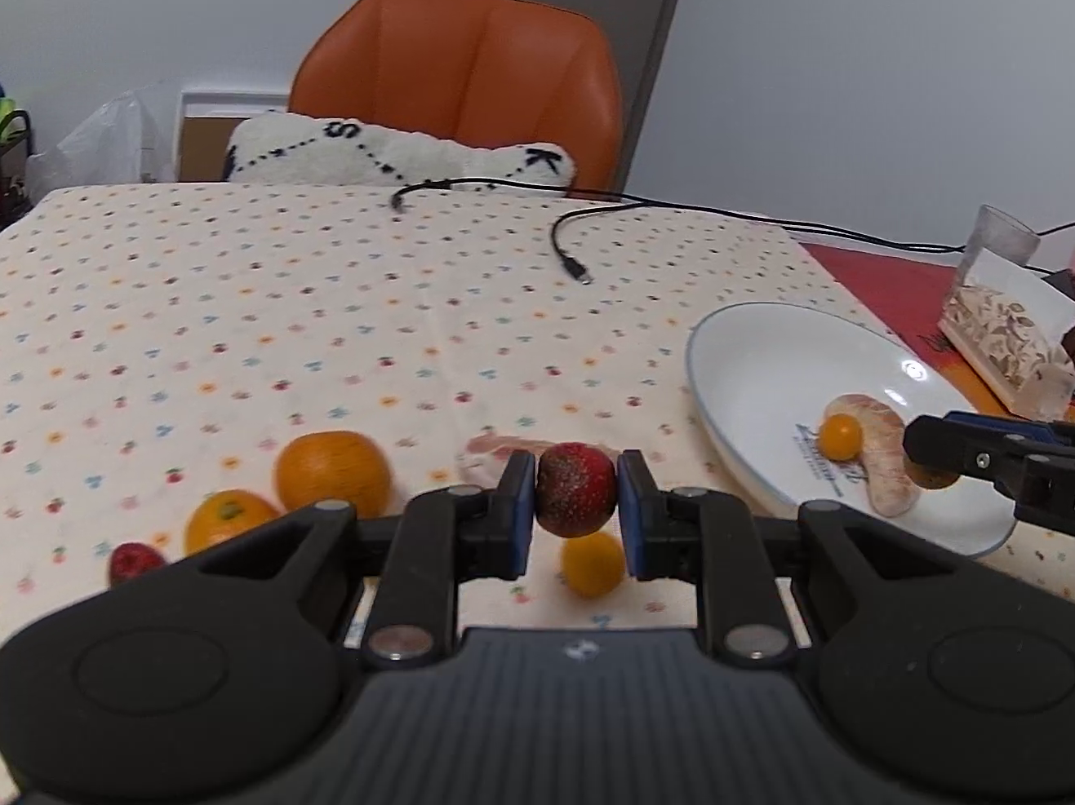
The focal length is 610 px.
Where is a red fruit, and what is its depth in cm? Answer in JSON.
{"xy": [575, 476], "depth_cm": 14.1}
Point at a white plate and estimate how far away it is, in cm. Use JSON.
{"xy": [765, 366], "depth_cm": 35.3}
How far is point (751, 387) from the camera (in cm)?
33.9
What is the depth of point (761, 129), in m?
1.359
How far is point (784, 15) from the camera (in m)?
1.253
